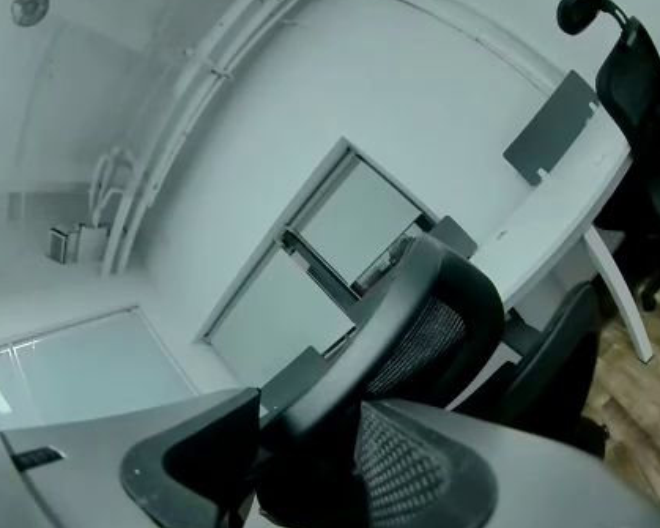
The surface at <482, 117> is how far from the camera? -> 1.128 m or so.
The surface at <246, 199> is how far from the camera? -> 1.655 m or so.
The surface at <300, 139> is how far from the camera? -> 1.478 m or so.
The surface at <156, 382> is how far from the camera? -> 1.569 m or so.
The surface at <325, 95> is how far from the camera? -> 1.391 m or so.
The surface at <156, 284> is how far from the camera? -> 2.127 m or so.
